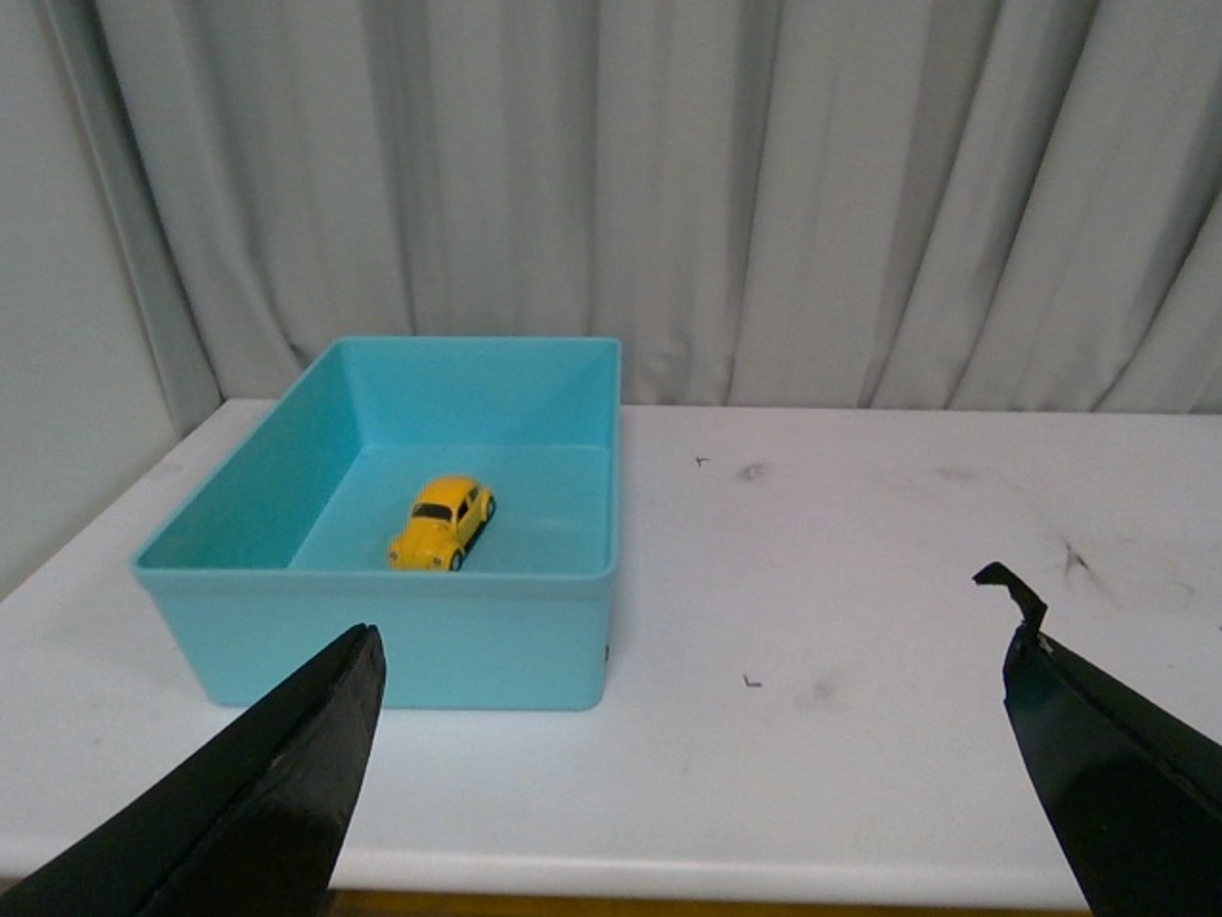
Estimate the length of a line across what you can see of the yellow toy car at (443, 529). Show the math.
Real size ≈ 4.4 cm
Edge pixels: (411, 510), (468, 545)
Apparent size = √((468 − 411)² + (545 − 510)²) = 67 px
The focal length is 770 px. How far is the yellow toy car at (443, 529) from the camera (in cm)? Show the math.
Distance = focal length × real size ÷ apparent size = 770 × 4.4 ÷ 67 = 50.6 cm
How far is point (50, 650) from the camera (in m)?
0.462
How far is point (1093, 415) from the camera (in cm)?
73.9
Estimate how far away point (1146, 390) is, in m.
0.671
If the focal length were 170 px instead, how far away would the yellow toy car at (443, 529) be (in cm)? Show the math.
Distance = focal length × real size ÷ apparent size = 170 × 4.4 ÷ 67 = 11.2 cm
